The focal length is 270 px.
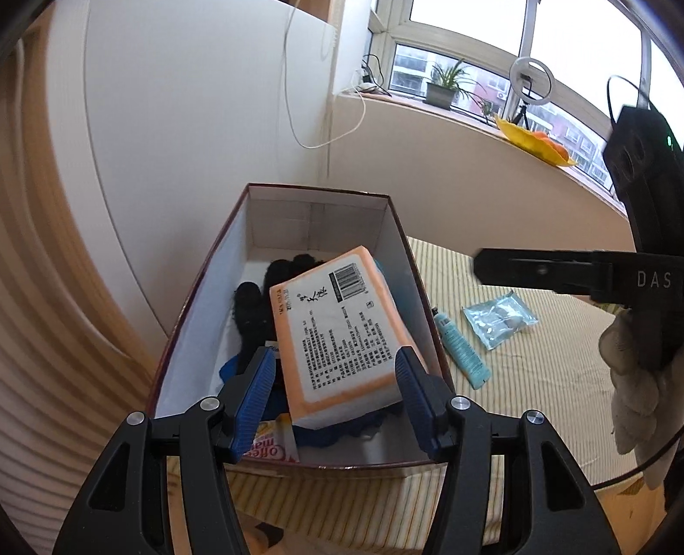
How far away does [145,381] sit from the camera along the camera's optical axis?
28.3 cm

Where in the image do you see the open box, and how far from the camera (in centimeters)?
[202, 299], 19.6 centimeters

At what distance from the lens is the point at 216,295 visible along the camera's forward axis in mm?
234

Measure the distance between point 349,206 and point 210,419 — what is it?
12.04 inches

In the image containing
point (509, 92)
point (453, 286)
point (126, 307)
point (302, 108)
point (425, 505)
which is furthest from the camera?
point (509, 92)

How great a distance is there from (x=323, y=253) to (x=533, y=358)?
34.3 cm

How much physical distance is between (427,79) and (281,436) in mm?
1443

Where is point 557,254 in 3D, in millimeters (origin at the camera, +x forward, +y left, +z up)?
(89, -94, 11)

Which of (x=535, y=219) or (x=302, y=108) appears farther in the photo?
(x=535, y=219)

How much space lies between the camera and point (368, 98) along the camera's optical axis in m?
0.582

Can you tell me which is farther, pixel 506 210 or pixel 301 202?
pixel 506 210

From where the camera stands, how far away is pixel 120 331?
8.24 inches

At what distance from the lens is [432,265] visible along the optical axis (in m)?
0.402

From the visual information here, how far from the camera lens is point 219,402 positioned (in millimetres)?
72

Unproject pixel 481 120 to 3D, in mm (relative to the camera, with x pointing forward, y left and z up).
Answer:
(985, -666, 746)

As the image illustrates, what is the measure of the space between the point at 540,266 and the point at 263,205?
0.310 metres

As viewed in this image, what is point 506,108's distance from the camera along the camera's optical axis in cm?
93.2

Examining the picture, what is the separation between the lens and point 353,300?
0.172m

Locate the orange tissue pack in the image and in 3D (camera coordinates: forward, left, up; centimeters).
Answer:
(337, 328), at (16.3, 0.3, -3.1)
